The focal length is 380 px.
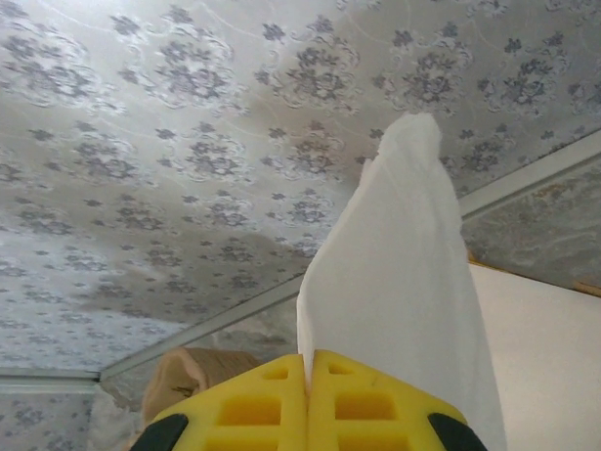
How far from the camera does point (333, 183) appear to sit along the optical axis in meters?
0.38

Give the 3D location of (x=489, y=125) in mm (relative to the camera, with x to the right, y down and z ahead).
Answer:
(169, -89, 339)

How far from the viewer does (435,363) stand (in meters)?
0.13

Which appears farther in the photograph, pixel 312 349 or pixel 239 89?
pixel 239 89

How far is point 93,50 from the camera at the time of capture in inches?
9.11

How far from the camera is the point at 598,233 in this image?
0.32 meters

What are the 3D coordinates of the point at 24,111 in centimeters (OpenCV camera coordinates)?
(-18.9, -7.8, 26.0)

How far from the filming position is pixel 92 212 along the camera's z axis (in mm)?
364

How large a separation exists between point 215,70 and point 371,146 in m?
0.15

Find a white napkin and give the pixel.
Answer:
[400,266]

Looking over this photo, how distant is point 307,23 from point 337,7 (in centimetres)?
2.1

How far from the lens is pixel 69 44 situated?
0.23 m

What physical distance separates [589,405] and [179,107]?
13.85 inches

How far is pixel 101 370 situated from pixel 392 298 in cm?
89.3

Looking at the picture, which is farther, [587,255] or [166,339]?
[166,339]

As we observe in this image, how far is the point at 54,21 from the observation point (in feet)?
0.70

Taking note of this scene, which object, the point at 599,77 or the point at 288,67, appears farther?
the point at 599,77

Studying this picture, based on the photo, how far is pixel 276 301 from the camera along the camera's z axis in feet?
1.81
